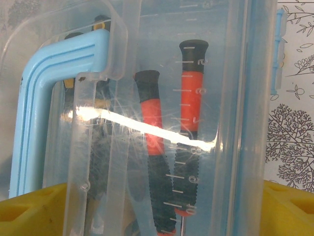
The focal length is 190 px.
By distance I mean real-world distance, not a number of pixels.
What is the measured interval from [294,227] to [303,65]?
15.4 centimetres

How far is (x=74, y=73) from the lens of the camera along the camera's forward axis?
0.290 ft

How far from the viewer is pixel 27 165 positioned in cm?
9.9

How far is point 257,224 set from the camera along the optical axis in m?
0.081

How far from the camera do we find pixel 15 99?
0.912 ft

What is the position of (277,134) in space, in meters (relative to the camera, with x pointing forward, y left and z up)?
(0.168, -0.106, -0.015)

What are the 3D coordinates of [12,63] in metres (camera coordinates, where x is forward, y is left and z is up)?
(0.282, 0.218, 0.081)

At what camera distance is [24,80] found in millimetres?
96

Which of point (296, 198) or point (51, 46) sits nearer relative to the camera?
point (296, 198)

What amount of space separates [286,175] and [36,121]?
0.192 m

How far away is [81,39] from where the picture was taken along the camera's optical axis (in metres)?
0.086

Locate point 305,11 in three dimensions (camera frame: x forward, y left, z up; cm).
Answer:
(16.5, -12.7, 9.3)

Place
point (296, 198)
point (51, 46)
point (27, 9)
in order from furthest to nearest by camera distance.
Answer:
point (27, 9) > point (51, 46) > point (296, 198)

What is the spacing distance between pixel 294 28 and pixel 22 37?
339 mm

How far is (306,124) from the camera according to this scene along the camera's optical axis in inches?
6.36

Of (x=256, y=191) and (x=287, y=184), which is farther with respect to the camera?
(x=287, y=184)

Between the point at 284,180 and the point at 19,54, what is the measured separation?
1.203 feet

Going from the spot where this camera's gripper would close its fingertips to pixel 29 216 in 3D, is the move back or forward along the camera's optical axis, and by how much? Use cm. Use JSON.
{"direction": "back", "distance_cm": 3.1}

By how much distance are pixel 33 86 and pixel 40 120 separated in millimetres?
17

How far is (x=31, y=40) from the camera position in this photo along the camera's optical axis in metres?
0.276

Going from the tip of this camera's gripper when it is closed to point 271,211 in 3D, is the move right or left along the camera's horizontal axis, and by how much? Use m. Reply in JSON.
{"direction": "right", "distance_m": 0.042}

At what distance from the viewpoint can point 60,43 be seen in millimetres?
90

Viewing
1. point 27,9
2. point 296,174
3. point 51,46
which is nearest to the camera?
point 51,46

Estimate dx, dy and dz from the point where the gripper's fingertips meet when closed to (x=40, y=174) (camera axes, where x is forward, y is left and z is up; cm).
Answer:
(0.7, 6.4, 0.6)

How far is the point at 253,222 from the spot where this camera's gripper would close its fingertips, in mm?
43

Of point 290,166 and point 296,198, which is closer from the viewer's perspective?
point 296,198

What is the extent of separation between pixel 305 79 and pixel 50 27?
31.6 cm
